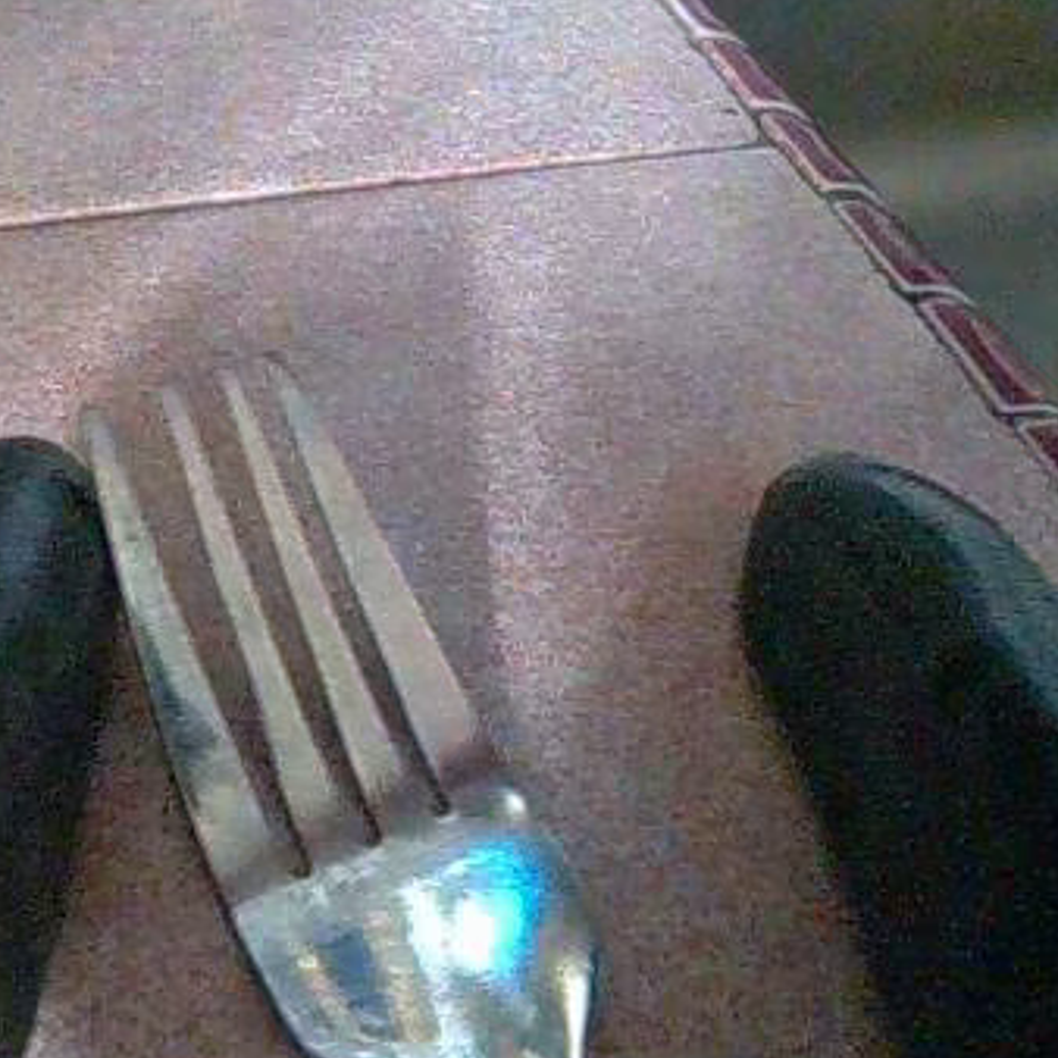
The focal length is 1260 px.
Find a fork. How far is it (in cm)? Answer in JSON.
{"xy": [421, 959], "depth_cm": 8.4}
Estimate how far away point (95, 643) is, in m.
0.10
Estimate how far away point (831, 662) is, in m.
0.09
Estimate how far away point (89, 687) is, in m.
0.09
